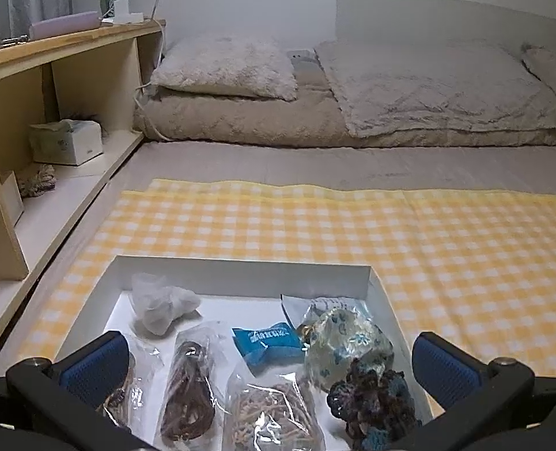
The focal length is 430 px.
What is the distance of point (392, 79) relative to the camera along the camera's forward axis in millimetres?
1094

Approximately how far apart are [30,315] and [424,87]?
41.83 inches

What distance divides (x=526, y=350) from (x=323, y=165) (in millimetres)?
626

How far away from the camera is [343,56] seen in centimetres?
118.2

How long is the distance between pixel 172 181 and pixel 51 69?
549mm

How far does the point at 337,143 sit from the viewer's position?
1056 millimetres

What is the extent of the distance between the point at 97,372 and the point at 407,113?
3.529 feet

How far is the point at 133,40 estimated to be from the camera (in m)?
0.975

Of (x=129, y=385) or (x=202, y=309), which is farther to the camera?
(x=202, y=309)

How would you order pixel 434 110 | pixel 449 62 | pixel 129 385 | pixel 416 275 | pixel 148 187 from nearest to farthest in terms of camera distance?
1. pixel 129 385
2. pixel 416 275
3. pixel 148 187
4. pixel 434 110
5. pixel 449 62

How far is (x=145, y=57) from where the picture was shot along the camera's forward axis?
107.6cm

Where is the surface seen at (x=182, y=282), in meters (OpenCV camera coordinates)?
(-0.116, 0.069, 0.509)

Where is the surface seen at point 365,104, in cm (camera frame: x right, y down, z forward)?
(22.5, -31.1, 105.6)

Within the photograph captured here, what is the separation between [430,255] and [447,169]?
15.06 inches

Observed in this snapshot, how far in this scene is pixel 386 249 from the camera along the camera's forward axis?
2.119ft

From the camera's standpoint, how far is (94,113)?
1.046 m

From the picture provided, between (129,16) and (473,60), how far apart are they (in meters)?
1.040

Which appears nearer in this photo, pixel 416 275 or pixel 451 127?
pixel 416 275

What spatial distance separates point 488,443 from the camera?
57 millimetres

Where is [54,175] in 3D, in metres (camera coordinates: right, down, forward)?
(-0.463, -0.107, 0.801)

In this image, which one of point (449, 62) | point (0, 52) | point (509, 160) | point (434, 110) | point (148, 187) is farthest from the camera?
point (449, 62)

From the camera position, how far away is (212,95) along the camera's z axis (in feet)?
3.501
